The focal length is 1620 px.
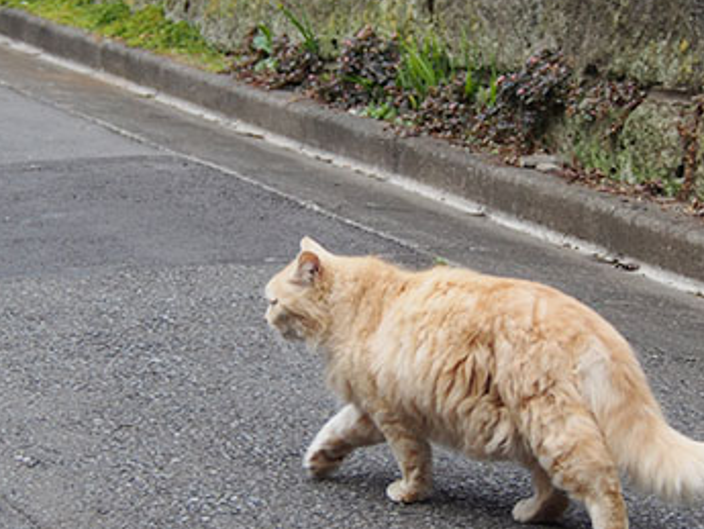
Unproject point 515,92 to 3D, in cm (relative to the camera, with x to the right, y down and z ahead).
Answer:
(88, -92, 878)

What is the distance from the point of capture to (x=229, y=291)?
21.6ft

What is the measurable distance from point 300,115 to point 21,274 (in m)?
3.37

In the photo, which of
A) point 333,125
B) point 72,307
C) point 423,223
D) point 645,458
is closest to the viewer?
point 645,458

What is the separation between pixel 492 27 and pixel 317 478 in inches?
195

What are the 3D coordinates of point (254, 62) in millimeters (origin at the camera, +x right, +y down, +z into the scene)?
(-662, -1365, 10934)

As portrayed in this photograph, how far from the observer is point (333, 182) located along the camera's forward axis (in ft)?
28.9

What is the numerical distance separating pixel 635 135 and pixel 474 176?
0.84 meters

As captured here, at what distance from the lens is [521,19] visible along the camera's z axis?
9020 mm

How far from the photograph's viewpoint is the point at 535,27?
8.93 meters

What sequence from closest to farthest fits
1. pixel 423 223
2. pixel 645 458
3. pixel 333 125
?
pixel 645 458, pixel 423 223, pixel 333 125

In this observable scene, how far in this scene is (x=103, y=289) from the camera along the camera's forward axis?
21.4 feet

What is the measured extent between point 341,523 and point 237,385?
3.95 feet

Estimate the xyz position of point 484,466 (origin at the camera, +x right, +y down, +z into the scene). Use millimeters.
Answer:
(410, 625, 5008)

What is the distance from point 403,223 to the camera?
25.9 feet

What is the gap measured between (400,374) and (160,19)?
26.8 ft

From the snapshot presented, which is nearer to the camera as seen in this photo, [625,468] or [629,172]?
[625,468]

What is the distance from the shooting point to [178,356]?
5.78 metres

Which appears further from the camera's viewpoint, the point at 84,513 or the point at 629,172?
the point at 629,172

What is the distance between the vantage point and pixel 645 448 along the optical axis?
418 centimetres

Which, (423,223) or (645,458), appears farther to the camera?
(423,223)

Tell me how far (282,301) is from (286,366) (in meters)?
1.04

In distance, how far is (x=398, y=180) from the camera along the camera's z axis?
896cm
